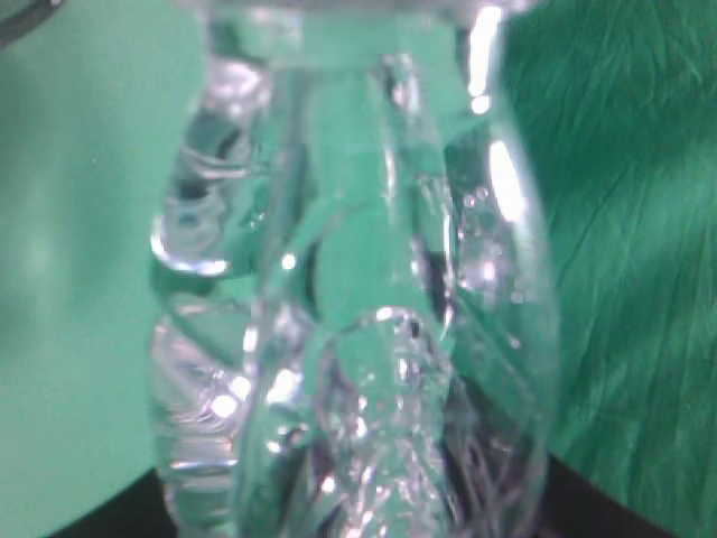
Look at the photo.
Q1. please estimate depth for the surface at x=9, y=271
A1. approx. 16.2 cm

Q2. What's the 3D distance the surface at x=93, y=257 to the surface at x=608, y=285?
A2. approx. 33.8 cm

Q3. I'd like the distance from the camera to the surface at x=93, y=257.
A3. approx. 18.5 cm

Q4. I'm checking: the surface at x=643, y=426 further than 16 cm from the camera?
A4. yes

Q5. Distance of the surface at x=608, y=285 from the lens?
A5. approx. 39.3 cm

